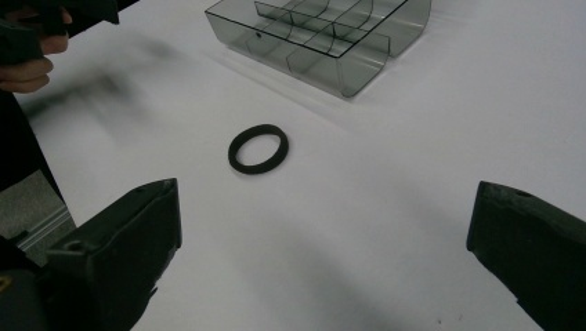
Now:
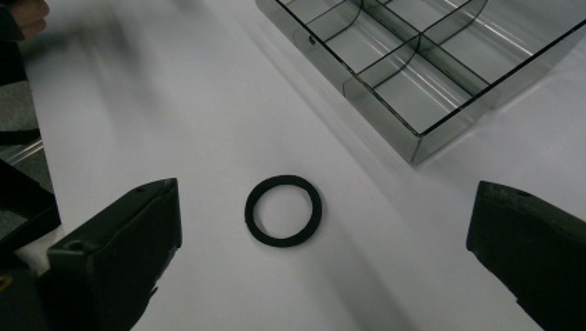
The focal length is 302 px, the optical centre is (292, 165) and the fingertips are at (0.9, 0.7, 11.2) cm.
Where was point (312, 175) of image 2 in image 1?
[276, 123]
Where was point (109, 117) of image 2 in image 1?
[108, 134]
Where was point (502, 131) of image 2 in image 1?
[406, 69]
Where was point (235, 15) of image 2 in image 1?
[202, 52]
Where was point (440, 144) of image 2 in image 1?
[361, 82]
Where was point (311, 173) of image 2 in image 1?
[276, 122]
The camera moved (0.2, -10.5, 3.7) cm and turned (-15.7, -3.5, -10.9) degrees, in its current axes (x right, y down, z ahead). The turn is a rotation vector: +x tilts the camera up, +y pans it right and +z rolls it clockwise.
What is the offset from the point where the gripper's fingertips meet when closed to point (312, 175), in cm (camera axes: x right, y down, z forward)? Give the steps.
Match in image 1: (276, 123)
Lens distortion: small
Corrected for the turn = (276, 123) rotated by (15.7, 3.5, 10.9) degrees = (311, 33)
Shift in y = 33 - 175 = -142 px
Pixels from centre = 33 - 165 = -132 px
Depth = (focal length * move down - pixels from centre * move ahead) / shift = (302 * (-10.5) - (-132) * 3.7) / (-142) = (-3171 - (-488.4)) / (-142) = -2682.6 / (-142) = 18.9 cm
Right of the camera = (x - centre x) * depth / focal length = (312 - 292) * 18.9 / 302 = 1.3 cm
Down from the camera = (y - centre y) * depth / focal length = (175 - 165) * 18.9 / 302 = 0.6 cm
From the fingertips = (right, down, depth) - fingertips = (1.3, 0.6, 18.9) - (0.9, 0.7, 11.2) = (0.4, -0.1, 7.7) cm
Between the fingers? no
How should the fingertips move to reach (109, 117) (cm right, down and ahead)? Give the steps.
Match in image 1: (108, 134)
Lens distortion: small
Corrected for the turn = (108, 134) rotated by (15.7, 3.5, 10.9) degrees = (136, 13)
Shift in y = 13 - 117 = -104 px
Pixels from centre = 13 - 165 = -152 px
Depth = (focal length * move down - pixels from centre * move ahead) / shift = (302 * (-10.5) - (-152) * 3.7) / (-104) = (-3171 - (-562.4)) / (-104) = -2608.6 / (-104) = 25.1 cm
Right of the camera = (x - centre x) * depth / focal length = (109 - 292) * 25.1 / 302 = -15.2 cm
Down from the camera = (y - centre y) * depth / focal length = (117 - 165) * 25.1 / 302 = -4.0 cm
From the fingertips = (right, down, depth) - fingertips = (-15.2, -4.0, 25.1) - (0.9, 0.7, 11.2) = (-16.1, -4.7, 13.9) cm
Between the fingers? no
